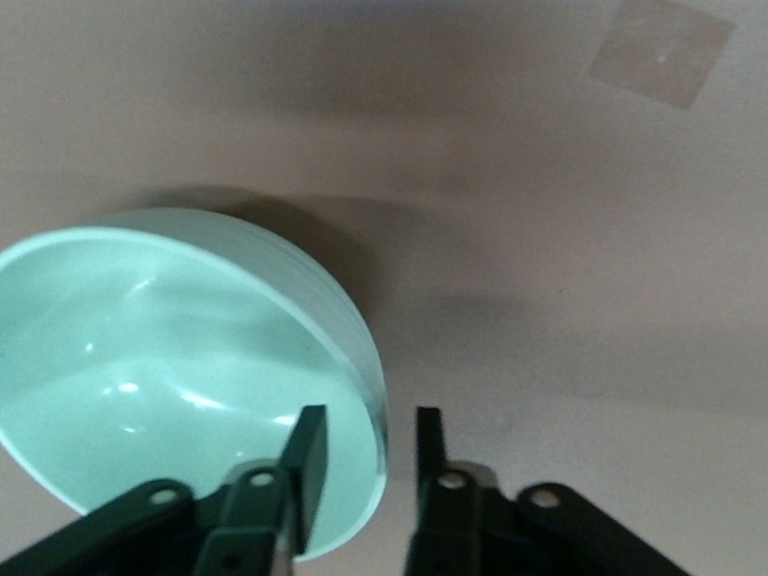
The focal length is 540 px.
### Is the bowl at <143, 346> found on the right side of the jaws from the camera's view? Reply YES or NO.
NO.

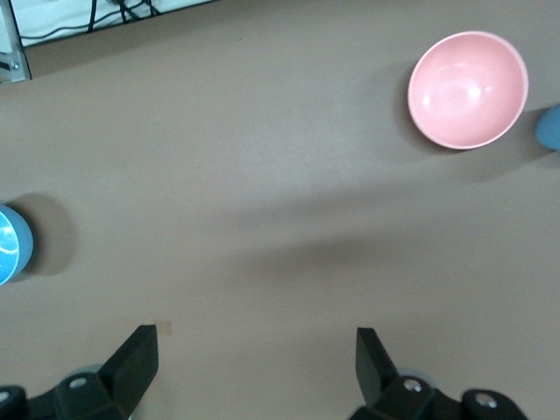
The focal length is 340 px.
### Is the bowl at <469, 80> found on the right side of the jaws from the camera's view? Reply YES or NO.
YES.

